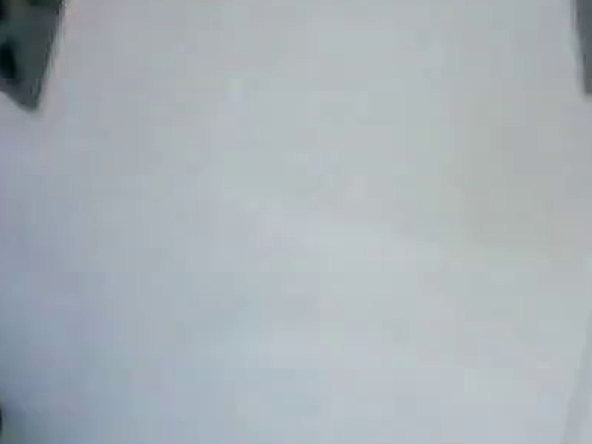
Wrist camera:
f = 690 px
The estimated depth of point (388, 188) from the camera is 212 mm.
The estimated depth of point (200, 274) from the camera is 207 mm.
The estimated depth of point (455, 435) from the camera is 196 mm.
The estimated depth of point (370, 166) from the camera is 213 mm.
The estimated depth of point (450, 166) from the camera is 213 mm.
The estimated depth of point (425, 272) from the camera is 206 mm.
